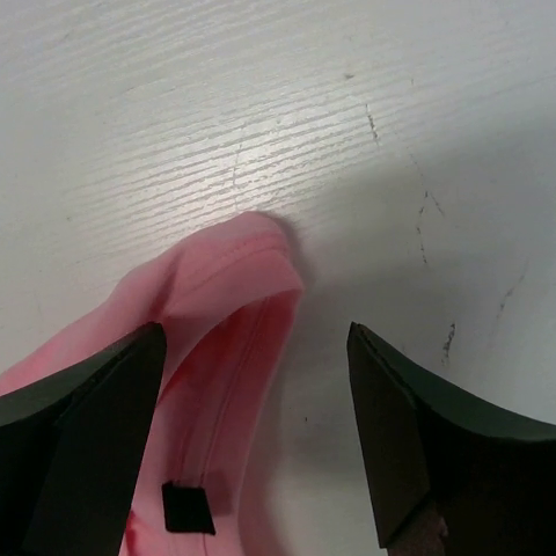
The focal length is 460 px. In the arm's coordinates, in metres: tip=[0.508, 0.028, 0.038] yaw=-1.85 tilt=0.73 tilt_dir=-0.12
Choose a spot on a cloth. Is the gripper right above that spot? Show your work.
Cloth: at (224, 290)
Where the gripper would land: (259, 330)
Error right in the image ≈ -0.009 m
Error up in the image ≈ 0.016 m
Image right, in the arm's axes = (cos(yaw), sin(yaw)) = (cos(-1.85), sin(-1.85)) = (-0.276, -0.961)
Image up, in the arm's axes = (-sin(yaw), cos(yaw)) = (0.961, -0.276)
Move = error right × image right + error up × image up = -0.009 × (-0.276, -0.961) + 0.016 × (0.961, -0.276) = (0.018, 0.004) m
New position = tip + move = (0.508, 0.028) + (0.018, 0.004) = (0.526, 0.032) m
Length of the move = √(0.018² + 0.004²) = 0.018 m
Lined up (within 0.02 m)? 0.018 < 0.02, so yes
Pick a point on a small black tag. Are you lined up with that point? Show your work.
Small black tag: at (185, 504)
Where the gripper would land: (259, 330)
Error right in the image ≈ -0.021 m
Error up in the image ≈ -0.055 m
Image right, in the arm's axes = (cos(yaw), sin(yaw)) = (cos(-1.85), sin(-1.85)) = (-0.276, -0.961)
Image up, in the arm's axes = (-sin(yaw), cos(yaw)) = (0.961, -0.276)
Move = error right × image right + error up × image up = -0.021 × (-0.276, -0.961) + (-0.055) × (0.961, -0.276) = (-0.047, 0.035) m
New position = tip + move = (0.508, 0.028) + (-0.047, 0.035) = (0.461, 0.063) m
Length of the move = √((-0.047)² + 0.035²) = 0.059 m
Lined up (within 0.02 m)? 0.059 ≥ 0.02, so no
